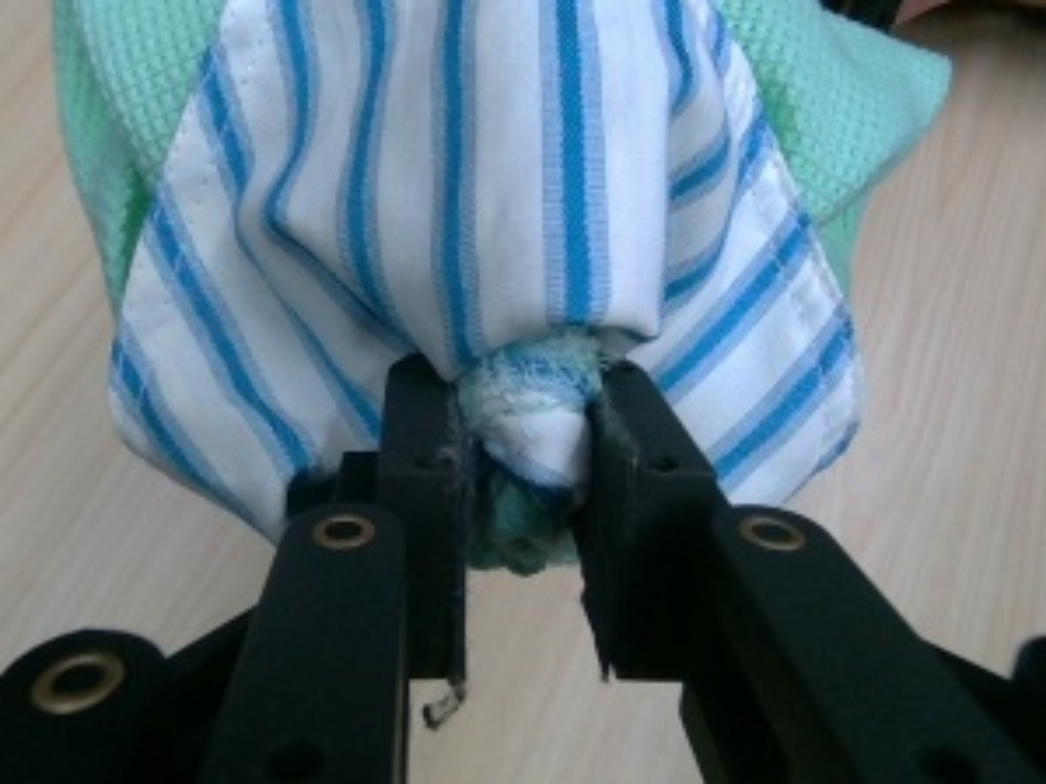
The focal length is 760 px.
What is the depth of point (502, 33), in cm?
8.4
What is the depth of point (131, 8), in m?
0.103
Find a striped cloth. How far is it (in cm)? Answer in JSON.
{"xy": [474, 183], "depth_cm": 8.6}
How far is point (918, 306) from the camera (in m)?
0.298
